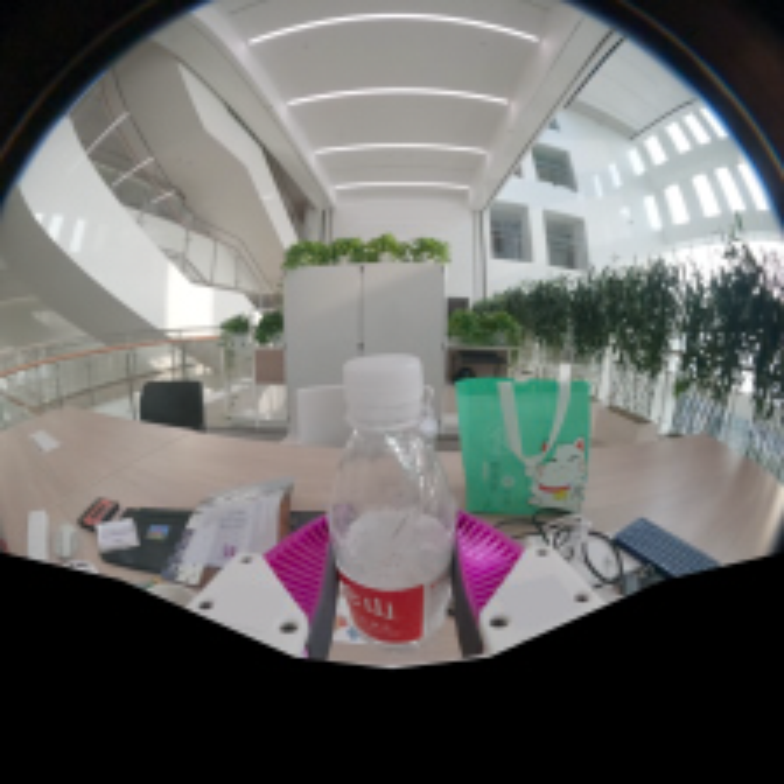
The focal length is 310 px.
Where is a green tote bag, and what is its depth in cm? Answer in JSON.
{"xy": [526, 446], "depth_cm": 47.8}
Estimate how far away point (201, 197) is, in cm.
341.0
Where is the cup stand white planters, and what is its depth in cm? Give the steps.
Position in the image: (369, 316)
Edge pixels: (286, 346), (446, 335)
Span in the image = √((446 − 286)² + (346 − 335)²) = 160 px
Physical span ≈ 150.5 cm
Depth = focal length × physical span ÷ span in the image = 310 × 150.5 ÷ 160 = 291.6 cm
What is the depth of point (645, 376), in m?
2.032
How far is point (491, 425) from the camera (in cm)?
49.7
